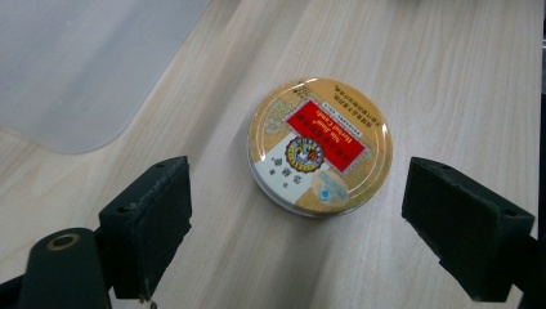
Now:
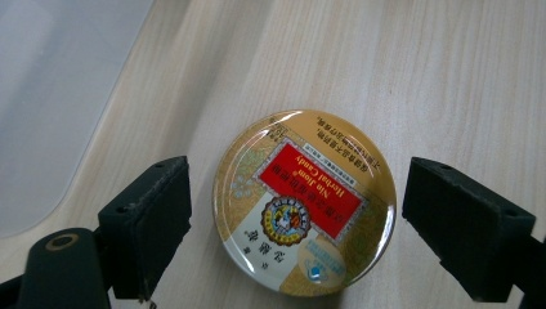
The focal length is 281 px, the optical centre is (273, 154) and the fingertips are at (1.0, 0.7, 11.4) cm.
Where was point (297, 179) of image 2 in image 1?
[316, 126]
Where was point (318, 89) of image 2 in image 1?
[335, 76]
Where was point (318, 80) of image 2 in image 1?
[335, 69]
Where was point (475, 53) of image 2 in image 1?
[463, 64]
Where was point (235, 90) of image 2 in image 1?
[268, 70]
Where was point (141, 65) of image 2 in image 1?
[196, 42]
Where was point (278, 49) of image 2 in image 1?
[306, 43]
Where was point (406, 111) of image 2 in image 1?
[404, 99]
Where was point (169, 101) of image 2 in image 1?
[216, 70]
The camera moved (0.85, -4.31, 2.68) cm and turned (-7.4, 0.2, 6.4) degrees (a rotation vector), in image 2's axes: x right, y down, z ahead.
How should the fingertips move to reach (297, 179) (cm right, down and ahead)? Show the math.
Match in image 1: (316, 126)
Lens distortion: small
Without the rotation = (316, 126) rotated by (7.4, -0.2, -6.4) degrees = (310, 84)
Parallax in y = 84 - 179 = -95 px
Pixels from centre = 84 - 154 = -70 px
Depth = (focal length * move down - pixels from centre * move ahead) / parallax = (281 * (-4.31) - (-70) * 2.68) / (-95) = (-1211.11 - (-187.6)) / (-95) = -1023.51 / (-95) = 10.8 cm
Right of the camera = (x - centre x) * depth / focal length = (297 - 273) * 10.8 / 281 = 0.9 cm
Down from the camera = (y - centre y) * depth / focal length = (179 - 154) * 10.8 / 281 = 1.0 cm
From the fingertips = (right, down, depth) - fingertips = (0.9, 1.0, 10.8) - (1.0, 0.7, 11.4) = (-0.1, 0.3, -0.6) cm
If I closed now, would that point be between the fingertips? yes
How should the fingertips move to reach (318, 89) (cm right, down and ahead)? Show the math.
Match in image 1: (335, 76)
Lens distortion: small
Without the rotation = (335, 76) rotated by (7.4, -0.2, -6.4) degrees = (325, 29)
Parallax in y = 29 - 89 = -60 px
Pixels from centre = 29 - 154 = -125 px
Depth = (focal length * move down - pixels from centre * move ahead) / parallax = (281 * (-4.31) - (-125) * 2.68) / (-60) = (-1211.11 - (-335)) / (-60) = -876.11 / (-60) = 14.6 cm
Right of the camera = (x - centre x) * depth / focal length = (318 - 273) * 14.6 / 281 = 2.3 cm
Down from the camera = (y - centre y) * depth / focal length = (89 - 154) * 14.6 / 281 = -3.4 cm
From the fingertips = (right, down, depth) - fingertips = (2.3, -3.4, 14.6) - (1.0, 0.7, 11.4) = (1.3, -4.1, 3.2) cm
If I closed now, would that point be between the fingertips? no
